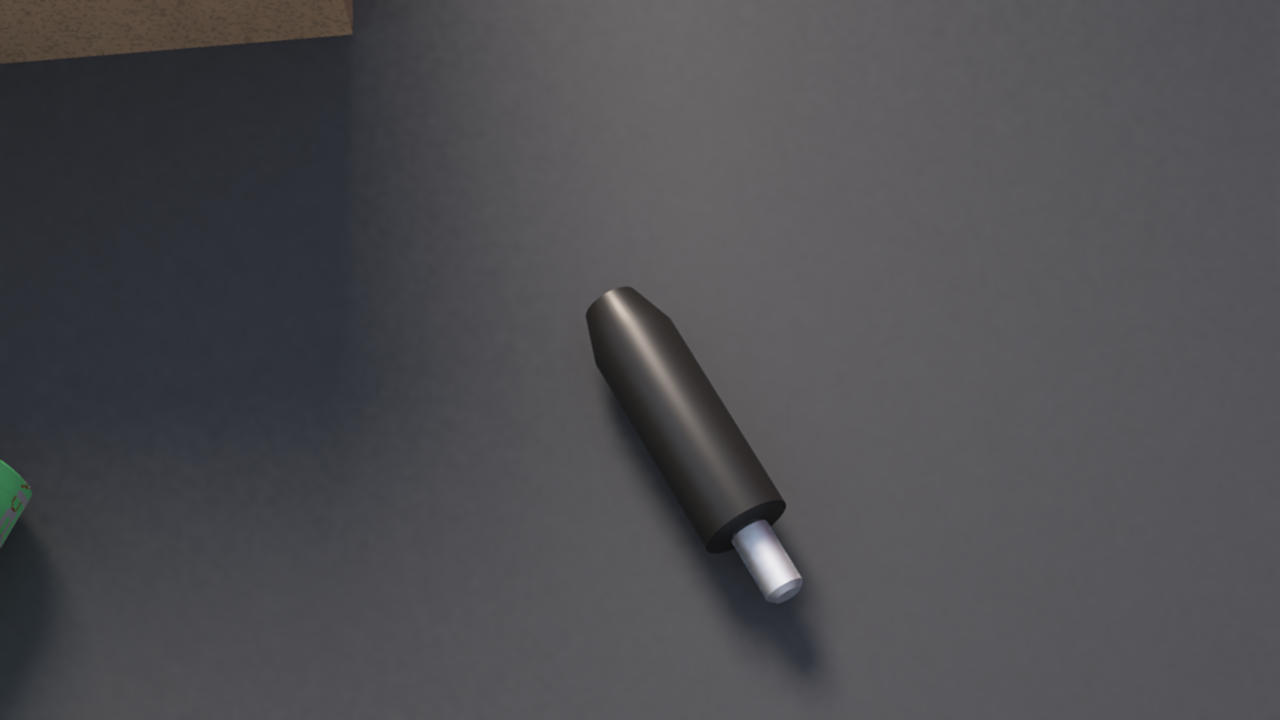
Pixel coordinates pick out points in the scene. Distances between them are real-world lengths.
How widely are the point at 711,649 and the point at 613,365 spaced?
0.041 m

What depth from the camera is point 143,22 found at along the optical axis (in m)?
0.297

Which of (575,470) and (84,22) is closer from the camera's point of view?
(575,470)

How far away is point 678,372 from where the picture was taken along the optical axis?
0.262m

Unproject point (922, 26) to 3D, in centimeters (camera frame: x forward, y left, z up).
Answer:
(30.0, -4.4, 5.2)

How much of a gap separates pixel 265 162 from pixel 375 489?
58 mm

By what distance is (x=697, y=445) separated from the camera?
0.843 ft

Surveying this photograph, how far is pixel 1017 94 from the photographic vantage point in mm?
294

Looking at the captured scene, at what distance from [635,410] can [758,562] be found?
0.027 metres

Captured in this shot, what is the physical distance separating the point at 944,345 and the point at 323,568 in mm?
93

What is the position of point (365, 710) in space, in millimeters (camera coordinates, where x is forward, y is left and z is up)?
(255, 37, -47)

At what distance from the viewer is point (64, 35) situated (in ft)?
0.979

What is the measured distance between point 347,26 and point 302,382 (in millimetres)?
61

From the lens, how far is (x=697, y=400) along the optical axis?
0.854ft

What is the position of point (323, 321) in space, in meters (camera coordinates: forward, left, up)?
(0.281, 0.046, 0.006)

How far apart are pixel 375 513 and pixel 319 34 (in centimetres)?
8.2

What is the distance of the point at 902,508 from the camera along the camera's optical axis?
265 millimetres

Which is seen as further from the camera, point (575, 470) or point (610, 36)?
point (610, 36)

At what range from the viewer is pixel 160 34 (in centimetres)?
30.0

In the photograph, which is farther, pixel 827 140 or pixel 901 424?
pixel 827 140

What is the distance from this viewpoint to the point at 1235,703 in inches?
9.90
